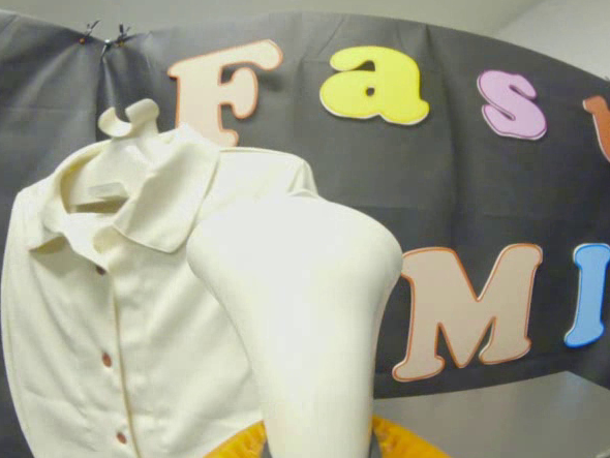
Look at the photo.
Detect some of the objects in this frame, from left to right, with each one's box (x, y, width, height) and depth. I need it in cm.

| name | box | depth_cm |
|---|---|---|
| white clothes hanger | [65, 98, 97, 110] | 29.1 |
| yellow letter a | [319, 45, 110, 80] | 60.2 |
| beige letter M | [392, 244, 150, 137] | 65.6 |
| purple letter s | [477, 70, 70, 70] | 62.1 |

